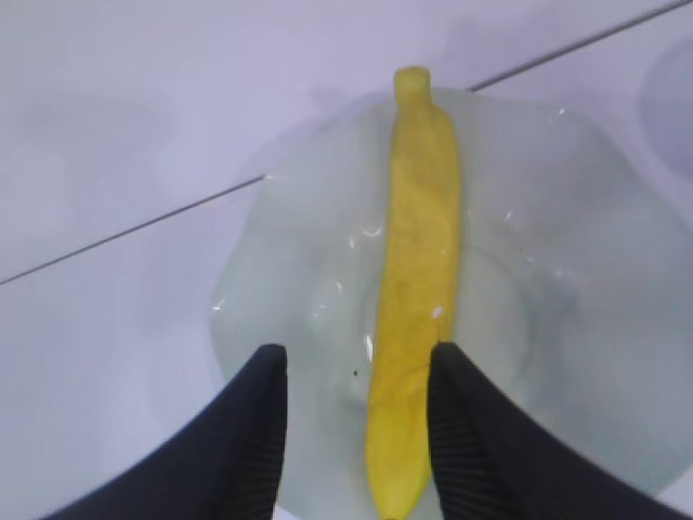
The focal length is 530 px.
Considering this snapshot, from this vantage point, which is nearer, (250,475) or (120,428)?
(250,475)

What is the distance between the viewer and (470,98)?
253 mm

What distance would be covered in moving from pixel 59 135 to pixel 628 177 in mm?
338

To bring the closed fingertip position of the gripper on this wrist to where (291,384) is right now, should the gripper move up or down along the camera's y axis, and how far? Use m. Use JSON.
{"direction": "down", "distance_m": 0.040}

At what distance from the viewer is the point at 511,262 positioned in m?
0.284

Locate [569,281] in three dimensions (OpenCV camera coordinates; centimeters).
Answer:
(11.2, 2.0, 27.0)

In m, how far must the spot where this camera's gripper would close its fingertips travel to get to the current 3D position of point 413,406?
0.134

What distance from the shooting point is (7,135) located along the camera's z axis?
14.28 inches

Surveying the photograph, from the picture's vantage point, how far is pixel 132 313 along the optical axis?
0.325 meters

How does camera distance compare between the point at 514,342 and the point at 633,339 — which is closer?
the point at 633,339

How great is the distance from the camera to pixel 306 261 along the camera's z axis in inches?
11.06

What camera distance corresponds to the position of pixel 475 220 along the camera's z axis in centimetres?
28.7

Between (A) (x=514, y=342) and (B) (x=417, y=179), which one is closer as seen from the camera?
(B) (x=417, y=179)

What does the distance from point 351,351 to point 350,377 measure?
1.4cm

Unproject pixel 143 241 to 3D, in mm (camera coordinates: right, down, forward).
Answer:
(-126, 0, 331)

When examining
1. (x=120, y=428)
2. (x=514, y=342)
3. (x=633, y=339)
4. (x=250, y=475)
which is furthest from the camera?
(x=120, y=428)

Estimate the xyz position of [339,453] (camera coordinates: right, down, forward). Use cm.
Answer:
(-0.4, 10.4, 26.4)

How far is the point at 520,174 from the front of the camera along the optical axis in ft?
0.869

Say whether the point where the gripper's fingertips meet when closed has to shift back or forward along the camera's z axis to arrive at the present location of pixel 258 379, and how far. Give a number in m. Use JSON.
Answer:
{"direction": "back", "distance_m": 0.022}

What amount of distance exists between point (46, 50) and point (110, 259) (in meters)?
0.158

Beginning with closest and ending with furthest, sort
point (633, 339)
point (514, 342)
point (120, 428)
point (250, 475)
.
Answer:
point (250, 475) → point (633, 339) → point (514, 342) → point (120, 428)

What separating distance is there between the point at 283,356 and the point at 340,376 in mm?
180

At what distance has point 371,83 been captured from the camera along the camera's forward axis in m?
0.319

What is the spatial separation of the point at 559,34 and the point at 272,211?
0.191 meters

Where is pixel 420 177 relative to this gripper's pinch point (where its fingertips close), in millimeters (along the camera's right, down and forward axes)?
(32, -62, 129)

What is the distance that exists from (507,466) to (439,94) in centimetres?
20.3

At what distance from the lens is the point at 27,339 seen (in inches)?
13.21
